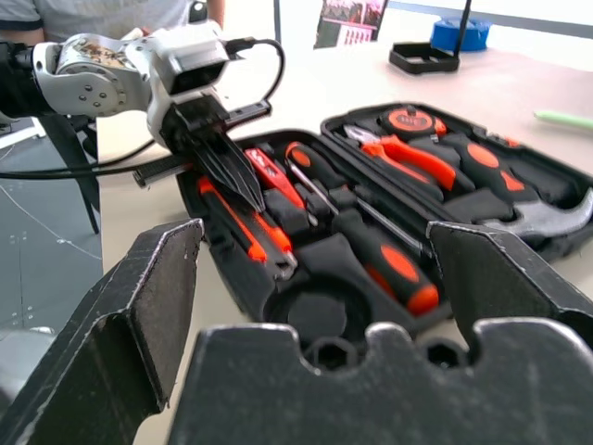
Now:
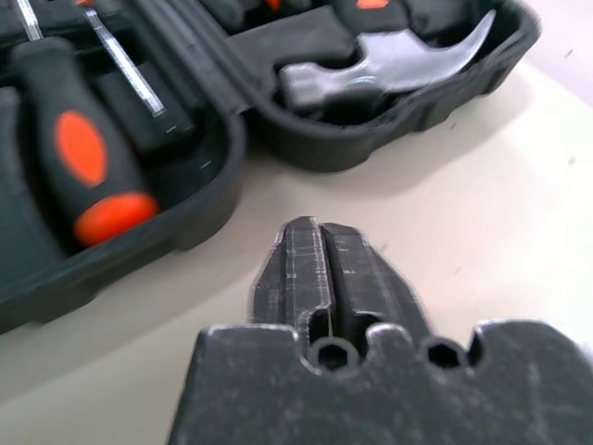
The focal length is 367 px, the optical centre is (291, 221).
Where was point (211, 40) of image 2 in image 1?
[433, 208]
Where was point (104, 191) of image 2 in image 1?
[422, 285]
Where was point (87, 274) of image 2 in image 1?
[435, 324]
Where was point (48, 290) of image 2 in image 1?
[422, 330]
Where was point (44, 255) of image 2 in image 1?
[404, 315]
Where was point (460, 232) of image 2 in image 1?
out of view
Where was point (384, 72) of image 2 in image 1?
[539, 224]
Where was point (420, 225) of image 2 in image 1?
hidden
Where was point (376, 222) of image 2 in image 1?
hidden
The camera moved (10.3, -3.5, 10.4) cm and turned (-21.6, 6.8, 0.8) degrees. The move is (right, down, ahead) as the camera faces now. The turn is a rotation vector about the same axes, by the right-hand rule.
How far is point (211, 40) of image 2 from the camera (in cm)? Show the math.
In image 1: (433, 208)
Lens distortion: small
Without the rotation = (433, 208) rotated by (21.6, -6.8, -0.8) degrees = (393, 62)
Disparity in x = 393 - 211 = 182 px
Pixels from centre = 393 - 291 = 102 px
Depth = (focal length × move right - pixels from centre × move ahead) / disparity = (367 × 10.3 - 102 × 10.4) / 182 = (3780.1 - 1060.8) / 182 = 2719.3 / 182 = 14.9 cm
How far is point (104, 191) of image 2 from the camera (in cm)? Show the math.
In image 1: (422, 285)
Lens distortion: small
Without the rotation = (422, 285) rotated by (21.6, -6.8, -0.8) degrees = (375, 143)
Disparity in x = 375 - 104 = 271 px
Pixels from centre = 375 - 291 = 84 px
Depth = (focal length × move right - pixels from centre × move ahead) / disparity = (367 × 10.3 - 84 × 10.4) / 271 = (3780.1 - 873.6) / 271 = 2906.5 / 271 = 10.7 cm
